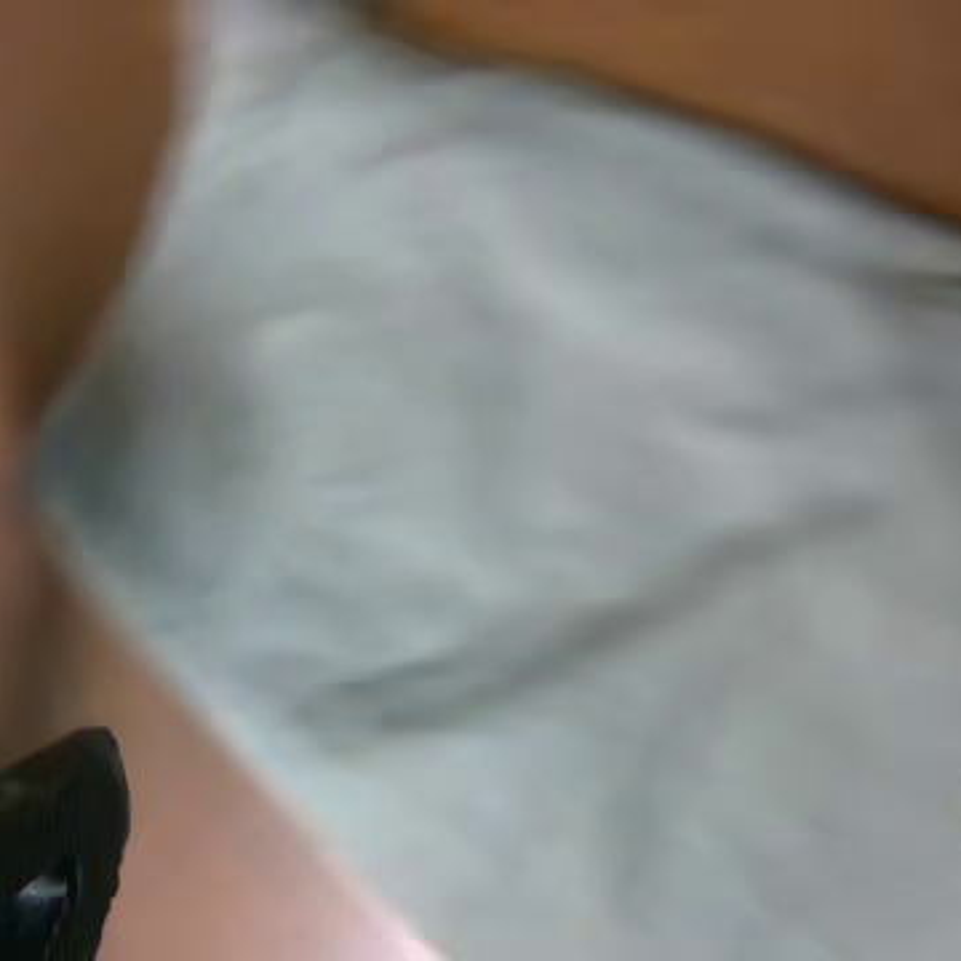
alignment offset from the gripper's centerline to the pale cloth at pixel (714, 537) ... 5.1 cm to the right, 5.7 cm down
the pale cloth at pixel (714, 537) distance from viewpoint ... 26.7 cm
